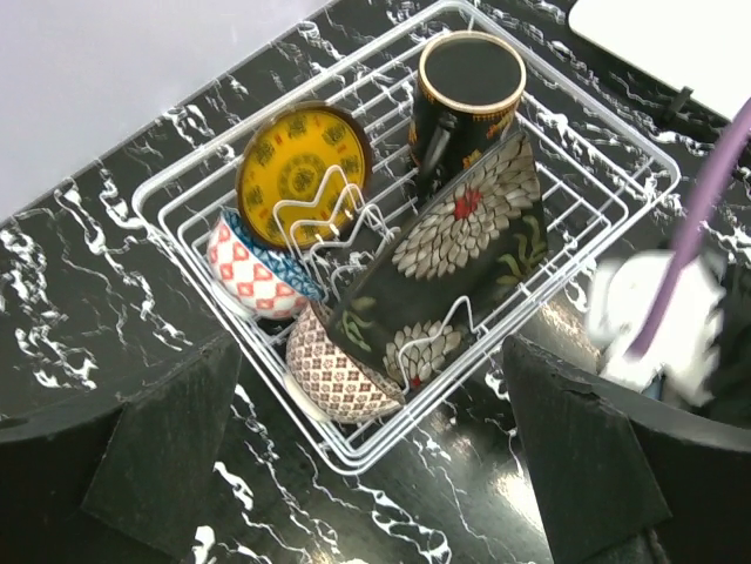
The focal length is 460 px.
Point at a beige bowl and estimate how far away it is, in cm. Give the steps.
Pixel: (350, 393)
Endpoints: (291, 332), (369, 420)
Size in the image = sqrt((369 - 291)^2 + (420 - 332)^2) = 118 px
Real size ≈ 9.0 cm
Distance from the camera = focal length * real size / size in the image = 460 * 9.0 / 118 = 35.1 cm
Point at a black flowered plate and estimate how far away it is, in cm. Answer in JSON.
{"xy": [475, 241], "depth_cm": 38.4}
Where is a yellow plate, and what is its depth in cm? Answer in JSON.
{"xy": [311, 138], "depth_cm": 43.6}
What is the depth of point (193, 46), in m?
0.544
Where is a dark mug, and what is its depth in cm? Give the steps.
Pixel: (473, 73)
Endpoints: (413, 110), (509, 125)
Size in the image = sqrt((509 - 413)^2 + (125 - 110)^2) = 97 px
Real size ≈ 9.5 cm
Distance from the camera = focal length * real size / size in the image = 460 * 9.5 / 97 = 45.1 cm
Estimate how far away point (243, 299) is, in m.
0.377
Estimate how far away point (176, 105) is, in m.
0.581
